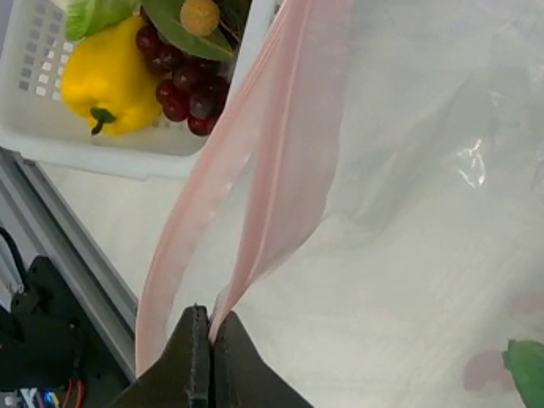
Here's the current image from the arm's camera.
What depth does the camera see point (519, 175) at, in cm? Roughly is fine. Roughly 34 cm
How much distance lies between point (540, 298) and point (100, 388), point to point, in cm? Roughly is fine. Roughly 34 cm
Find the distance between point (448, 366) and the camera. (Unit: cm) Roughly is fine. Roughly 35 cm
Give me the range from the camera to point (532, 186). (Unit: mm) Roughly 332 mm
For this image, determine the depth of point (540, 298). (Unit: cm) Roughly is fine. Roughly 32 cm
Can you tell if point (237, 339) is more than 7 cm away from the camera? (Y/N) Y
